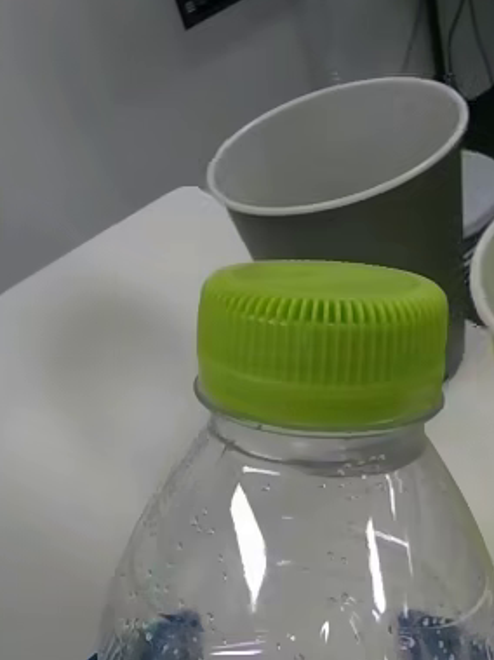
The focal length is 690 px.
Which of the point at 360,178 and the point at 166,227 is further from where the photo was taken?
the point at 166,227

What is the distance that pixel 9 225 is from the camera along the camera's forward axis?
6.212 ft

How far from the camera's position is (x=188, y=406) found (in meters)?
0.724

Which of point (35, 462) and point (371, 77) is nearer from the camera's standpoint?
point (35, 462)

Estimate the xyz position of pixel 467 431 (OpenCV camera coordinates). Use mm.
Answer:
(191, 87, 577)

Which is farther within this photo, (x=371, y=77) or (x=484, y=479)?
(x=371, y=77)

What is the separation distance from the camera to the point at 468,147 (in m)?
2.516

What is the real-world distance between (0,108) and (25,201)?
22.9cm

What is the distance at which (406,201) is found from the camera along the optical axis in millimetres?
482

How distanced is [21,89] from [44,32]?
145mm

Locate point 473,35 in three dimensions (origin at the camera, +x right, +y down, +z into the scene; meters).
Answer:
(0.851, -1.096, 2.631)

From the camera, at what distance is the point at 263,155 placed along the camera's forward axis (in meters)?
0.631

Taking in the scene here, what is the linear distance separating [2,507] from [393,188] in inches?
19.50

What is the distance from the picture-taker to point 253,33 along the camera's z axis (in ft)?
6.940

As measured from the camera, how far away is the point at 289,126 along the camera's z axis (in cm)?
63.6

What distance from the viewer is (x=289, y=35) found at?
218.7 centimetres

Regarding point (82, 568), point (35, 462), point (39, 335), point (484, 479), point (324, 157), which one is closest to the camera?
point (484, 479)

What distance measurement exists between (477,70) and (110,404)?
245.4 centimetres

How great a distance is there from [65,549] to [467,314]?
0.450 m

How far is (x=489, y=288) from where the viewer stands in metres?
0.380

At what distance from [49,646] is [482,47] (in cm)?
273.4

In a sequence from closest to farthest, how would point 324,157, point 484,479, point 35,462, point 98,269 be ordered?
point 484,479
point 324,157
point 35,462
point 98,269

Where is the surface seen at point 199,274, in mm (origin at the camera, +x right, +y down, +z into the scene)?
(-62, -71, 925)
